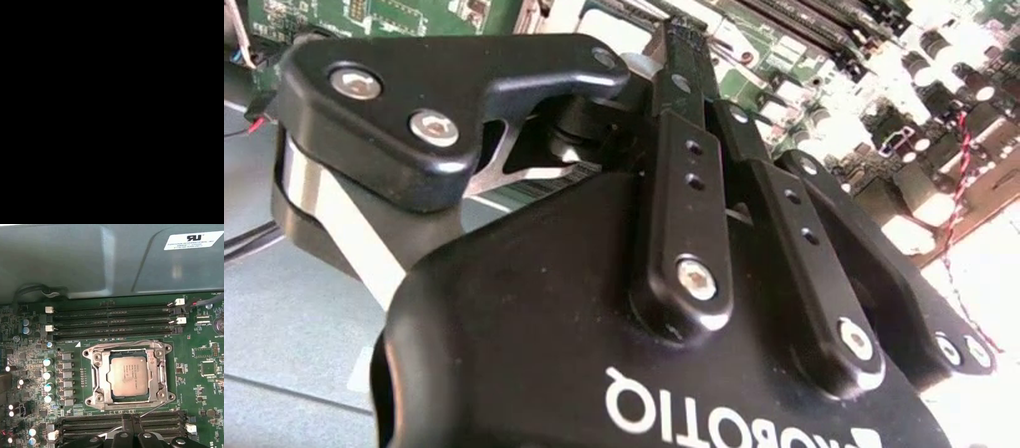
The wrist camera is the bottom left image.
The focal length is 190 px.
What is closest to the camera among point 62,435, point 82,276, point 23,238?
point 23,238

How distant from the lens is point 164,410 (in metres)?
0.21

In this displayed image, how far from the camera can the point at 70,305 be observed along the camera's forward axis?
216 mm

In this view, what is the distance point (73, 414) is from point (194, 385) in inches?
5.61

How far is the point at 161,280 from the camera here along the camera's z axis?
177 mm

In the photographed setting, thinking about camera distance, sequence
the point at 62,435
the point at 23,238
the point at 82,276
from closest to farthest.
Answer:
1. the point at 23,238
2. the point at 82,276
3. the point at 62,435

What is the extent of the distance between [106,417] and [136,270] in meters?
0.16

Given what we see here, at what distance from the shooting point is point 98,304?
0.22 meters

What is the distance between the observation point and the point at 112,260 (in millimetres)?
133

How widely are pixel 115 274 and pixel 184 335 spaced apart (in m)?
0.11

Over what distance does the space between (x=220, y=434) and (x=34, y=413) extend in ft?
0.70

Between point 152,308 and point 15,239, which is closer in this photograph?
point 15,239

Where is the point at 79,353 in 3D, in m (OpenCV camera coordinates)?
(-0.038, 0.021, 0.213)

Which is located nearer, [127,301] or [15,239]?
[15,239]

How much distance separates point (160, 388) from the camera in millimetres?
208

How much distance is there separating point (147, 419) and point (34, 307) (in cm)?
18.3

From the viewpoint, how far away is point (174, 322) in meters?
0.21

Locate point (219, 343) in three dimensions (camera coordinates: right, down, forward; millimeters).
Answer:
(124, 8, 216)

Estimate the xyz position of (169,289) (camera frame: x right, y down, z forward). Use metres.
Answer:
(0.063, -0.052, 0.208)

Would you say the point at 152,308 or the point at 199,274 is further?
the point at 152,308

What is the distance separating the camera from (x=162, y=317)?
215 mm

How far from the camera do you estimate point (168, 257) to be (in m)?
0.13

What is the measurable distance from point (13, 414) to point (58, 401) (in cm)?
4.9
